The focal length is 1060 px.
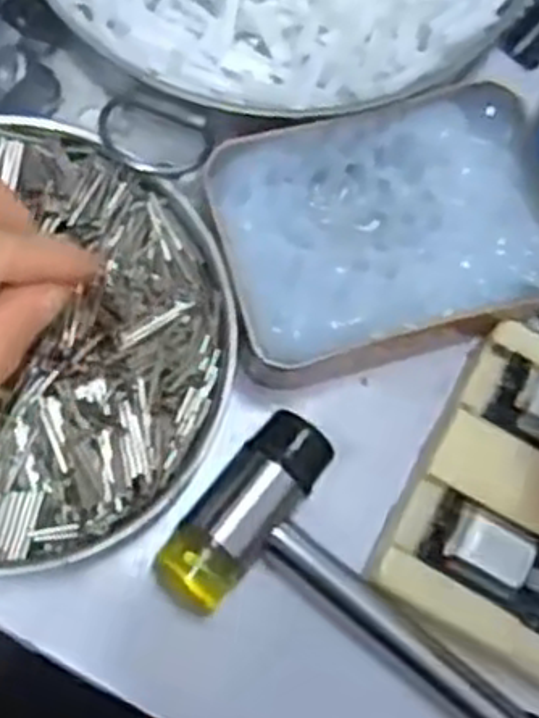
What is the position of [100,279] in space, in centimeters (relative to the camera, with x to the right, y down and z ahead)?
(-5.1, -2.4, 31.6)

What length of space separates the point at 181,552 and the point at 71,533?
0.103ft

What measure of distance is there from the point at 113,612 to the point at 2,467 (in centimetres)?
5.8

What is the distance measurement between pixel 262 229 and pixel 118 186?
4.8 cm

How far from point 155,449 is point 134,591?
5.1cm

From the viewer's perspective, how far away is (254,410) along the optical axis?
33.2 cm

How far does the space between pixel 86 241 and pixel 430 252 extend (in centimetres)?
10.5

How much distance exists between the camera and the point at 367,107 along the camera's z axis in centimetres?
32.8

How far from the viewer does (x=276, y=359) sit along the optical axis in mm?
308

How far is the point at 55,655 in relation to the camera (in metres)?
0.310

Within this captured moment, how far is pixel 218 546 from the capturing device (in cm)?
30.2

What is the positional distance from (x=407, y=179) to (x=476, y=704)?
0.515 ft

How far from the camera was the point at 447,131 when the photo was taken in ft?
1.108

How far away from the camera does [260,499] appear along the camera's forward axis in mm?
306

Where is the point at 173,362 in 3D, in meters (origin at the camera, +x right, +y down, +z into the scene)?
(-0.029, 0.001, 0.311)

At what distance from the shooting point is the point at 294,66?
13.32 inches

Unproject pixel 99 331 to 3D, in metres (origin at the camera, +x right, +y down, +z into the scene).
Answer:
(-0.051, -0.008, 0.315)

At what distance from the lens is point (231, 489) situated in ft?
1.008
